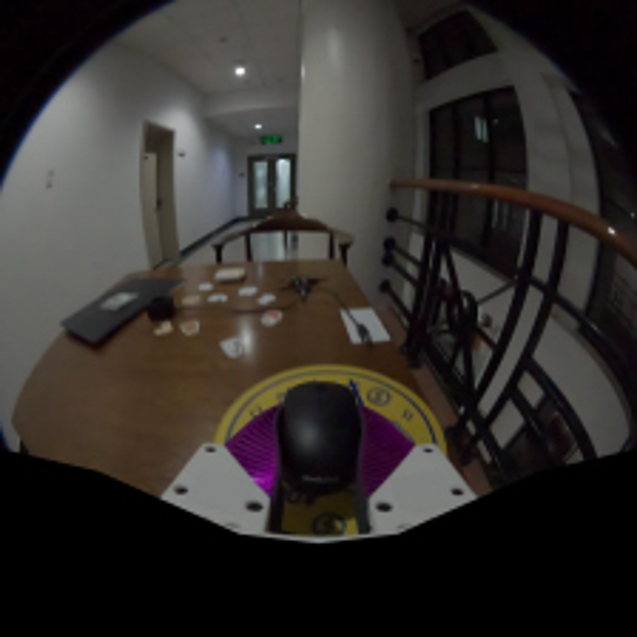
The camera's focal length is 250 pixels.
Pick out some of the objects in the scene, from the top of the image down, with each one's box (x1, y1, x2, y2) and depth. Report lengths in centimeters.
- wooden chair: [210, 202, 353, 264]; 130.0 cm
- small white card: [100, 293, 136, 310]; 43.7 cm
- small black object: [148, 296, 176, 321]; 38.7 cm
- small white card: [341, 307, 390, 344]; 42.0 cm
- small white card: [154, 321, 173, 336]; 37.2 cm
- small white card: [179, 321, 199, 336]; 37.5 cm
- small white card: [219, 338, 245, 358]; 33.4 cm
- yellow round mat: [213, 364, 446, 535]; 26.2 cm

